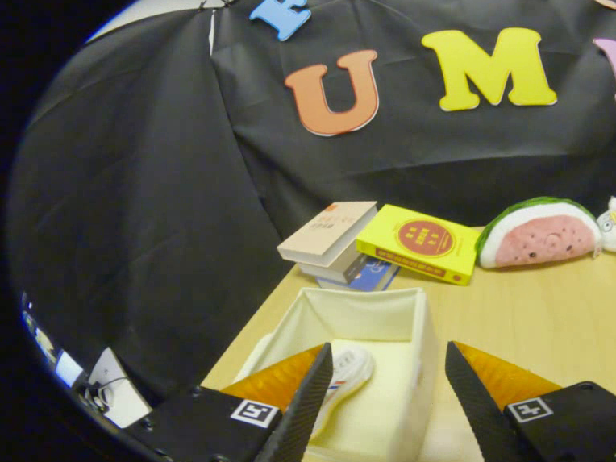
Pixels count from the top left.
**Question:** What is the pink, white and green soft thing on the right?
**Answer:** a plush watermelon slice

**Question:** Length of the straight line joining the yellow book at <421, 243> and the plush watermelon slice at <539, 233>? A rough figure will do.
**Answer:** 0.26m

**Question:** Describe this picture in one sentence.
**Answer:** A gripper with black and orange fingers reaches over a cream bin holding a white object, with books and a plush toy behind it on a table and colourful letters on a black backdrop.

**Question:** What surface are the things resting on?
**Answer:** a light wooden table

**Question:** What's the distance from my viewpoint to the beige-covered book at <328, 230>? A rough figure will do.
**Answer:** 0.67m

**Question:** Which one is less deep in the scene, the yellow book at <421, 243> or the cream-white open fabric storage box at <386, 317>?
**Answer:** the cream-white open fabric storage box

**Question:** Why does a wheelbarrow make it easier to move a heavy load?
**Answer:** Its wheel carries much of the weight and its long handles act as a lever.

